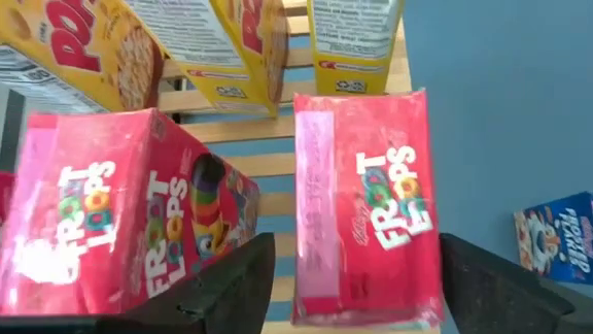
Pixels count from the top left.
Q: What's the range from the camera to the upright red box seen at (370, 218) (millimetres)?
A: around 94 mm
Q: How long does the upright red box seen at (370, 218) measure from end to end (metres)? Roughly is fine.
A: around 0.07 m
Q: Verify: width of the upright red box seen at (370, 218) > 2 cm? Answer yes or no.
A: yes
